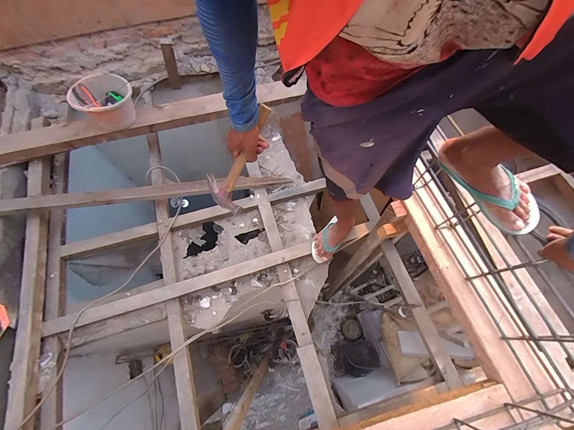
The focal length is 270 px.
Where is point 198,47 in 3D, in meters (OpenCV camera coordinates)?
(-0.537, -1.012, 1.606)

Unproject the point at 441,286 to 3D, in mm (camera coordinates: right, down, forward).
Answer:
(485, 224, 834)

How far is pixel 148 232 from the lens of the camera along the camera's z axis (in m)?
1.302

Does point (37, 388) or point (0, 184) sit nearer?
point (37, 388)

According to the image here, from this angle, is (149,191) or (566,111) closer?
(566,111)

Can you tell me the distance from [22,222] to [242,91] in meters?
1.374

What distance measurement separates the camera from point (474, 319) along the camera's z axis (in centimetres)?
76.0

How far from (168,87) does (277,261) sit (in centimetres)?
131.1

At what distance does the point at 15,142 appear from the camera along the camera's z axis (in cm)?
119.5

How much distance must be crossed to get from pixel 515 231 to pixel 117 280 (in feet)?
5.651

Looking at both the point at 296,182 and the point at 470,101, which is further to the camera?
the point at 296,182

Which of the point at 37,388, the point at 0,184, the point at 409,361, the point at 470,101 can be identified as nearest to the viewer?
the point at 470,101

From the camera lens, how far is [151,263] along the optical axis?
1398 millimetres

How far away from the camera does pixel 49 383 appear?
40.35 inches

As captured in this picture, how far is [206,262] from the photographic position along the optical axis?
1262mm

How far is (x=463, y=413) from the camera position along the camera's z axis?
66.6cm

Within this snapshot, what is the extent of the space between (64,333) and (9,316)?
0.194 meters

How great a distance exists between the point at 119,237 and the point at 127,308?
34.6cm

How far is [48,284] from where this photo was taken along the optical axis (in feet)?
3.826

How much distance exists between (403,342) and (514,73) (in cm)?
248.9

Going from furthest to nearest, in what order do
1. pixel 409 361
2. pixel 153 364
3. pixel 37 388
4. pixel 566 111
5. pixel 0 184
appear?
1. pixel 409 361
2. pixel 153 364
3. pixel 0 184
4. pixel 37 388
5. pixel 566 111

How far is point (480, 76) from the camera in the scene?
1.327ft

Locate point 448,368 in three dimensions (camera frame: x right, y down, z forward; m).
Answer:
(0.620, 0.591, 1.022)
